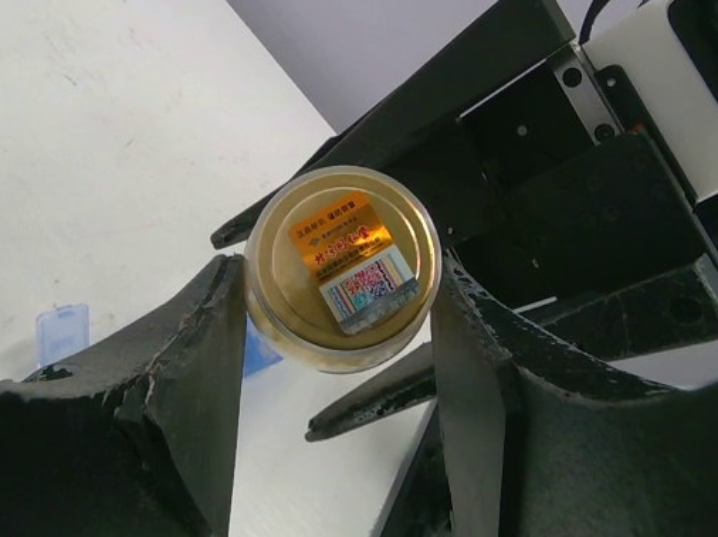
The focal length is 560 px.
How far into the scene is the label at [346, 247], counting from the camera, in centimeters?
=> around 11.5 cm
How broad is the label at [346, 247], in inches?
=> around 0.7 in
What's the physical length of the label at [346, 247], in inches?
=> around 1.0 in
